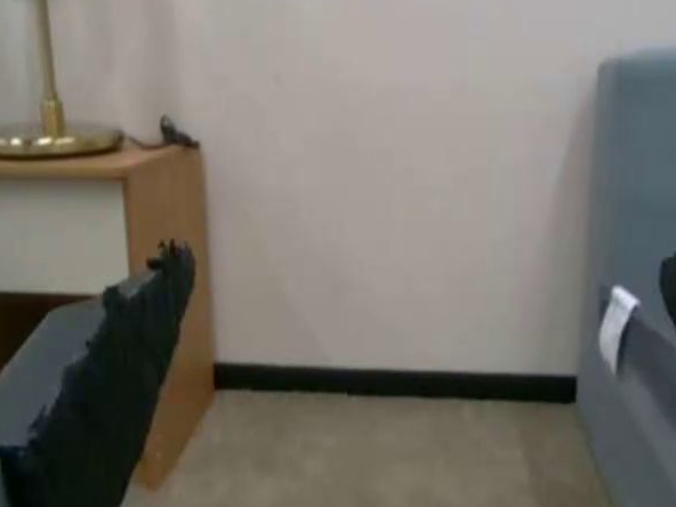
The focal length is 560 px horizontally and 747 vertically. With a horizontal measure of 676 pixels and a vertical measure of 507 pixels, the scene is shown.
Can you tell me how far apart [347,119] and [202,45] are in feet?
1.08

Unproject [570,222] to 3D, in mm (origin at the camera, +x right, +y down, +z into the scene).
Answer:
(492, -49, 1135)

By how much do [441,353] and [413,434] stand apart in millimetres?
166

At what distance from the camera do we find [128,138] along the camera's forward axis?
1204mm

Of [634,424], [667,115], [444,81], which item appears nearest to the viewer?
[634,424]

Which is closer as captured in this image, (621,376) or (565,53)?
(621,376)

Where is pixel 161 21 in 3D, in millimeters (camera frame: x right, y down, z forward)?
(-368, -367, 1202)

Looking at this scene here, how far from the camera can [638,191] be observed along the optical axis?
37.71 inches

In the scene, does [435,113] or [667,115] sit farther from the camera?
[435,113]

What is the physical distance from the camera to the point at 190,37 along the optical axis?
47.17 inches

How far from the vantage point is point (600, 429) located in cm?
95.1

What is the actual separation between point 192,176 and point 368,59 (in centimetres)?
40.4

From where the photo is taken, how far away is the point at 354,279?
4.022ft

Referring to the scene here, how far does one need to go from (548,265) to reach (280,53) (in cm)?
66.1

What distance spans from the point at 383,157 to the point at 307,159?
6.38 inches

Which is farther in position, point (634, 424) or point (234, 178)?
point (234, 178)

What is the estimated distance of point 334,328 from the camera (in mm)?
1250

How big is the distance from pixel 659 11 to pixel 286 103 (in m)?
0.76

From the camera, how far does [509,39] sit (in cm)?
109.7

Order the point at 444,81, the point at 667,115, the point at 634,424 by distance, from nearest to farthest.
the point at 634,424
the point at 667,115
the point at 444,81

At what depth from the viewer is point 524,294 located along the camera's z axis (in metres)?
1.17

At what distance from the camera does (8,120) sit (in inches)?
49.95

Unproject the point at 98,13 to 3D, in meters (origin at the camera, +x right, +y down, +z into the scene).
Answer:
(-0.505, -0.383, 1.220)
